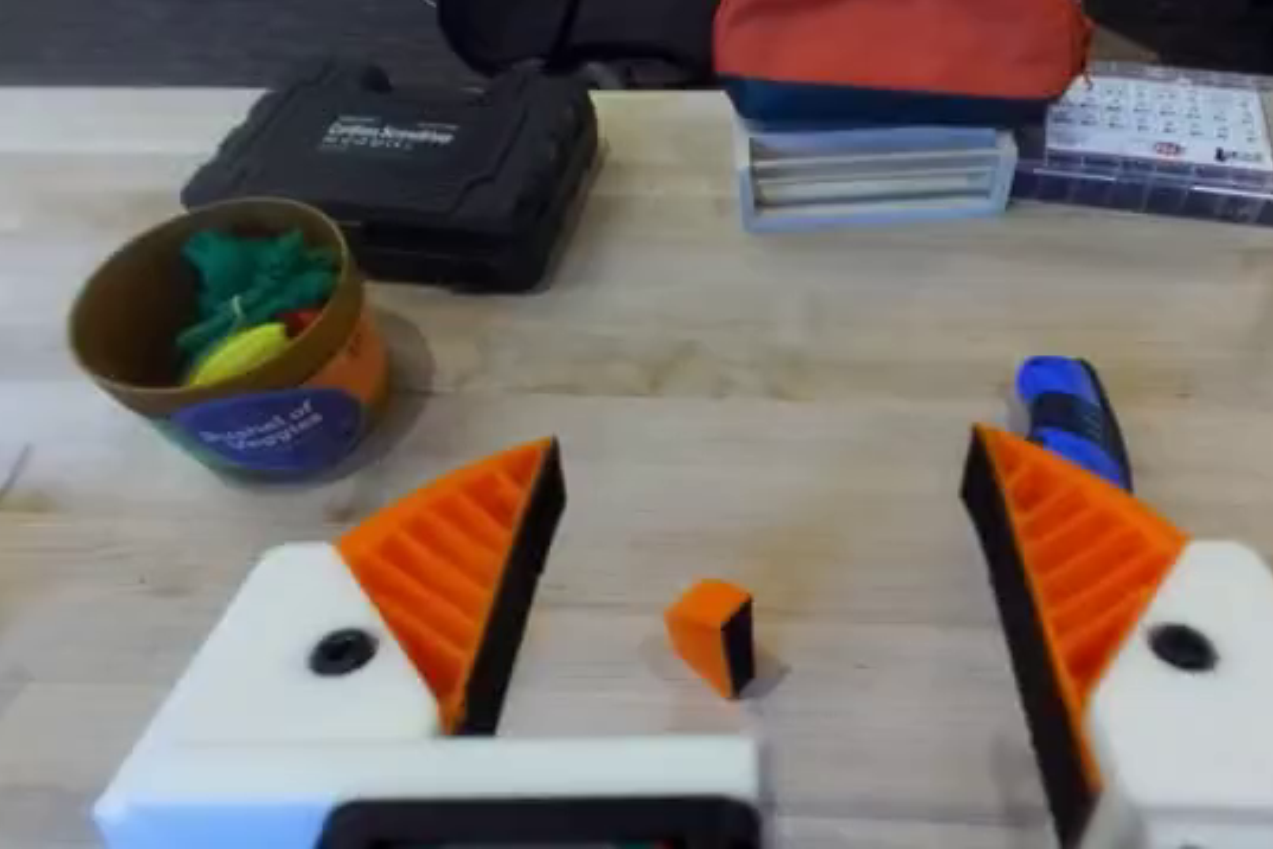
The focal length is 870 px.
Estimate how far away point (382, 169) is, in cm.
55.5
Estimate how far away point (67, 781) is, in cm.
39.5
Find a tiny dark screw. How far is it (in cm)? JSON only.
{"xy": [347, 648], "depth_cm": 11.9}
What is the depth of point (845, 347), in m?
0.535
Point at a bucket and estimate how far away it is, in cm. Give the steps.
Location: (278, 420)
Opposite edges: (182, 217), (272, 475)
Size in the image = √((272 − 182)² + (475 − 217)²) = 273 px
True size ≈ 15.2 cm
Distance from the camera = focal length × true size ÷ size in the image = 870 × 15.2 ÷ 273 = 48.4 cm
